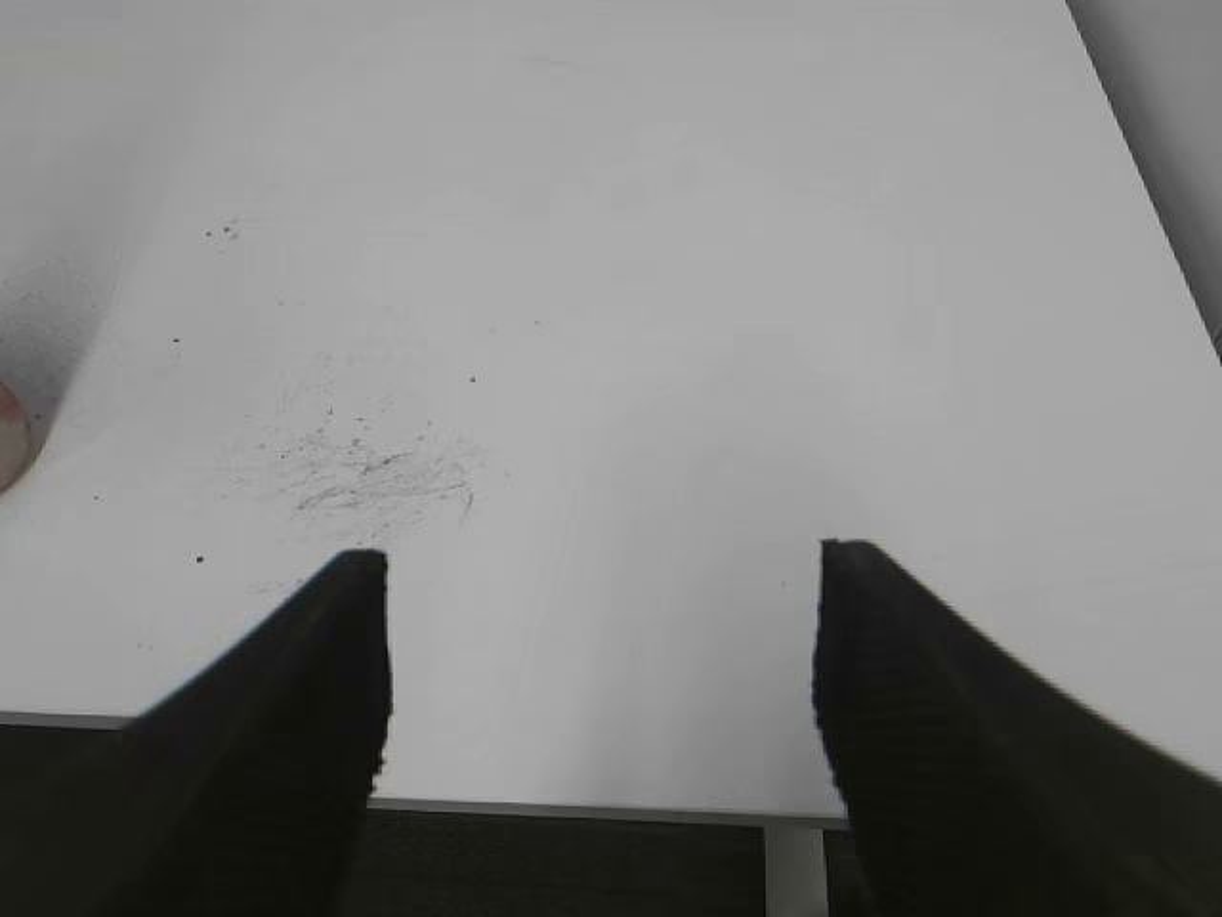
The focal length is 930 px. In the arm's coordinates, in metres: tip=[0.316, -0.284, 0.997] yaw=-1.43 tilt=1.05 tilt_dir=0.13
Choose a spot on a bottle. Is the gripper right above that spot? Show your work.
Bottle: at (10, 430)
Spot straight below the gripper: (583, 909)
Offset right in the image: about -0.237 m
Offset up in the image: about 0.179 m
Image right, in the arm's axes = (cos(yaw), sin(yaw)) = (cos(-1.43), sin(-1.43)) = (0.140, -0.990)
Image up, in the arm's axes = (-sin(yaw), cos(yaw)) = (0.990, 0.140)
Move = offset right * image right + offset up * image up = -0.237 * (0.140, -0.990) + 0.179 * (0.990, 0.140) = (0.144, 0.260) m
Goal = tip + move = (0.316, -0.284) + (0.144, 0.260) = (0.460, -0.024) m
Length of the move = sqrt(0.144^2 + 0.260^2) = 0.297 m
Lined up (within 0.02 m)? 0.297 >= 0.02, so no
